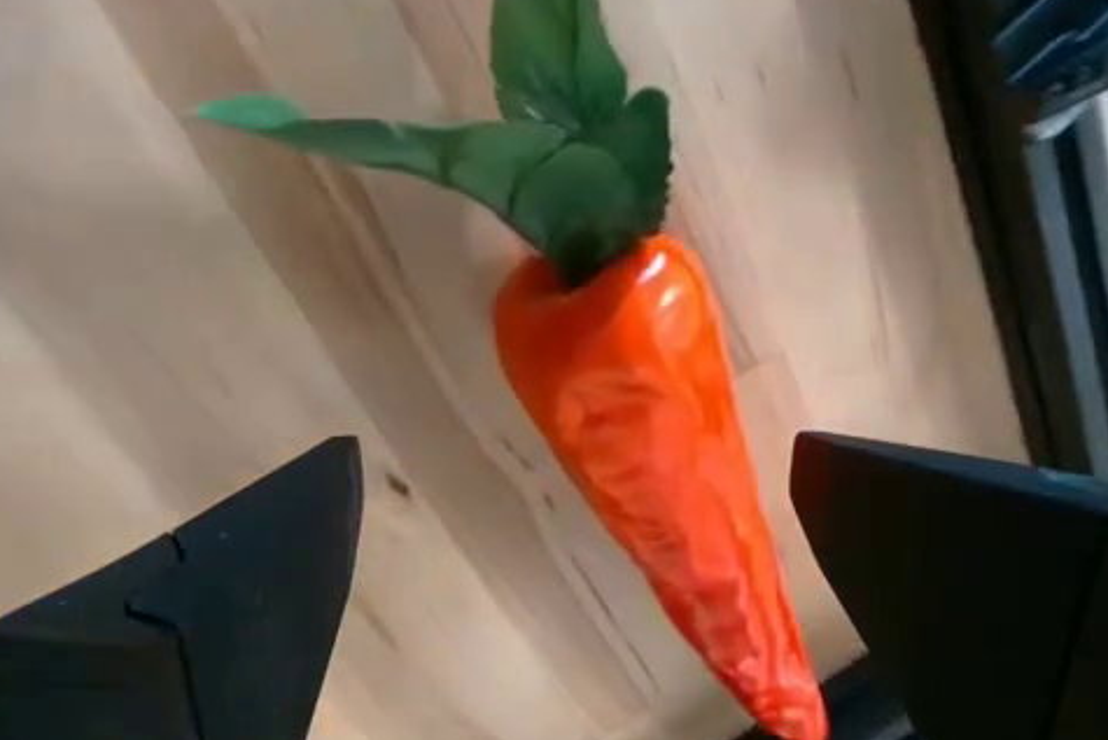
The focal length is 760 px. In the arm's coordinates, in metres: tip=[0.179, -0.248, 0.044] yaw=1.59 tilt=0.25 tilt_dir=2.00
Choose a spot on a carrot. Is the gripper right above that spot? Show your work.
Carrot: pixel (649, 419)
Where the gripper would land: (537, 406)
Error right in the picture ≈ 0.018 m
Error up in the picture ≈ -0.001 m
Picture right, in the arm's axes = (cos(yaw), sin(yaw)) = (cos(1.59), sin(1.59)) = (-0.019, 1.000)
Picture up, in the arm's axes = (-sin(yaw), cos(yaw)) = (-1.000, -0.019)
Move = error right × picture right + error up × picture up = 0.018 × (-0.019, 1.000) + (-0.001) × (-1.000, -0.019) = (0.001, 0.018) m
Target = tip + move = (0.179, -0.248) + (0.001, 0.018) = (0.180, -0.230) m
Length of the move = √(0.001² + 0.018²) = 0.018 m
Lined up (within 0.02 m)? 0.018 < 0.02, so yes
